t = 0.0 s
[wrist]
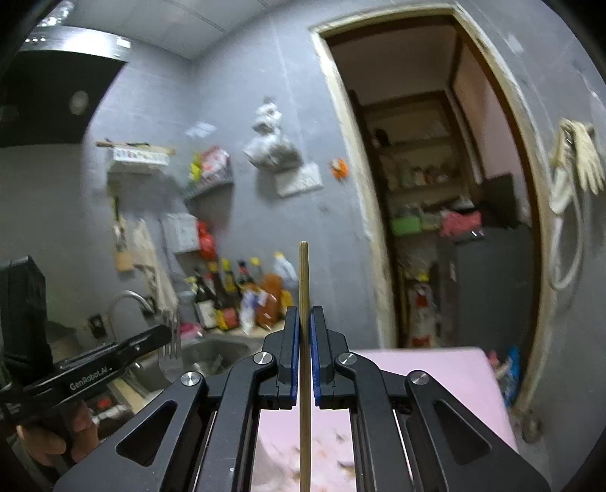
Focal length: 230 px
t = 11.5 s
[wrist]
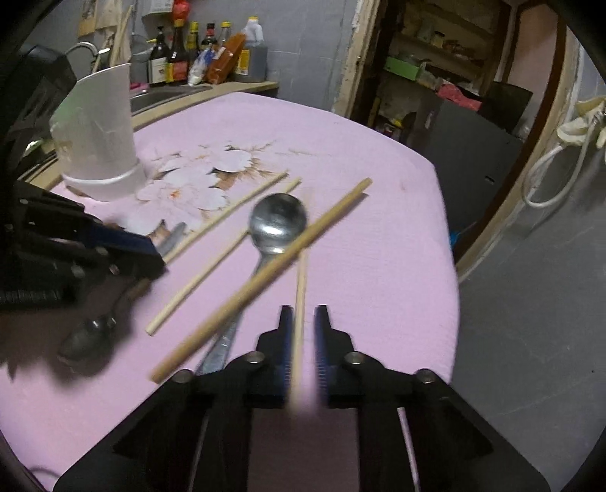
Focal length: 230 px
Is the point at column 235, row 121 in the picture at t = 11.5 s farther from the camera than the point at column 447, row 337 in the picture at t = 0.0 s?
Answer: No
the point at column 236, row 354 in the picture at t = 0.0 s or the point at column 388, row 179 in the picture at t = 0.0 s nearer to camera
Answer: The point at column 236, row 354 in the picture at t = 0.0 s
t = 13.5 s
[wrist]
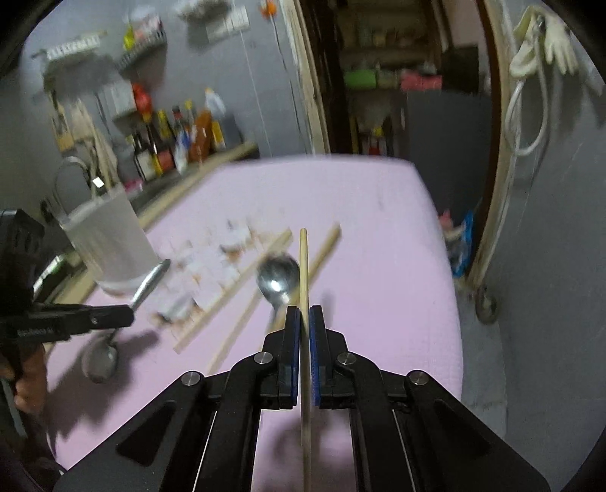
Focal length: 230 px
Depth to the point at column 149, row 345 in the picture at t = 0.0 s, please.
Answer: 0.5 feet
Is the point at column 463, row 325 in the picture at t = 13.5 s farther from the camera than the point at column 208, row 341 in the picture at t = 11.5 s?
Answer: Yes
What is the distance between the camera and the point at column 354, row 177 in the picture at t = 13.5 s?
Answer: 1.2 feet
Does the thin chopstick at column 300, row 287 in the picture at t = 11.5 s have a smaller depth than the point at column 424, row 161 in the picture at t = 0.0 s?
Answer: Yes
